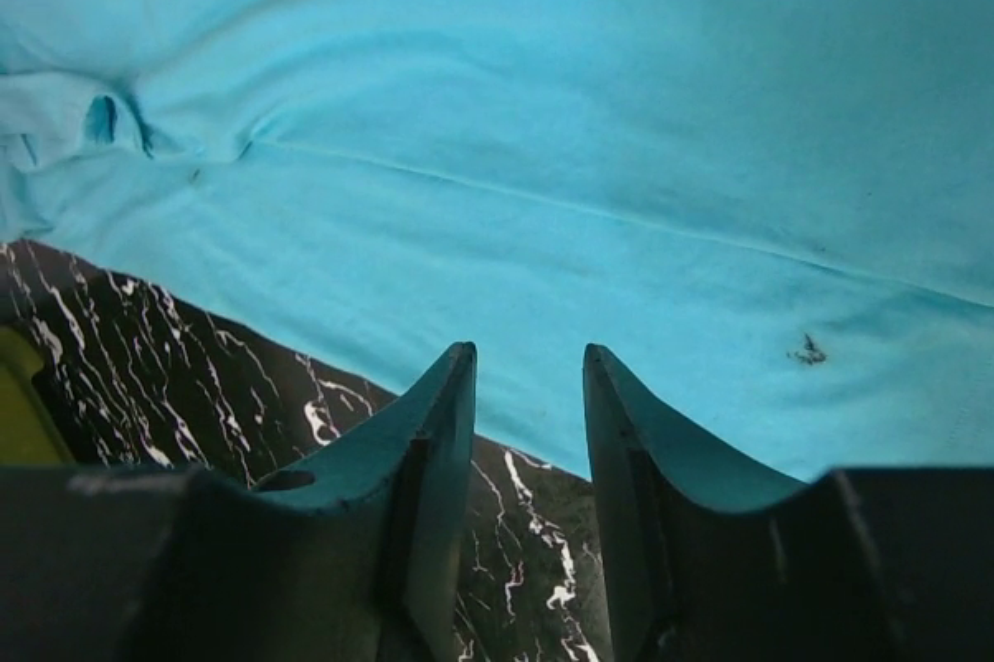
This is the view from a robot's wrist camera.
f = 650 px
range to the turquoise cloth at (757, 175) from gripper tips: 111mm
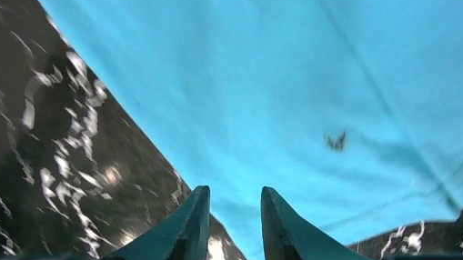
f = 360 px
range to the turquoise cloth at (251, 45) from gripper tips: 80mm
